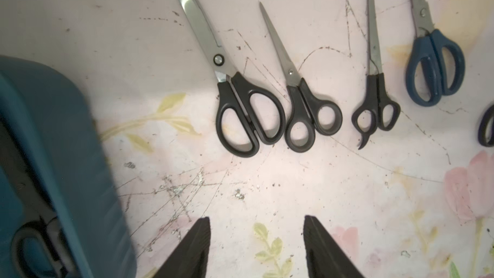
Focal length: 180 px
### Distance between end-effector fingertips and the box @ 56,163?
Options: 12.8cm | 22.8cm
12.8cm

